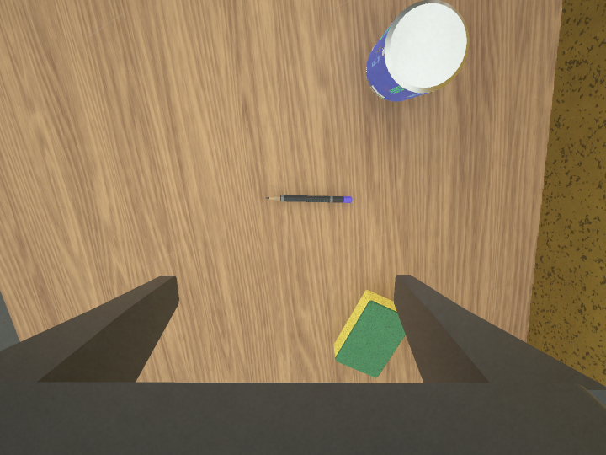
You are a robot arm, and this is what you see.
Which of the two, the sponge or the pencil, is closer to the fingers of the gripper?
the pencil
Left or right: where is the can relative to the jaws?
right
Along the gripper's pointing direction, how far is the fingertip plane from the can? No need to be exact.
19 cm
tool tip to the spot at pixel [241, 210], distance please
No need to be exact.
32 cm
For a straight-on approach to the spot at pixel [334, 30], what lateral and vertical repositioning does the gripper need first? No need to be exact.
right 4 cm, up 18 cm
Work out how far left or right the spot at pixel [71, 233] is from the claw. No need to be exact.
left 32 cm
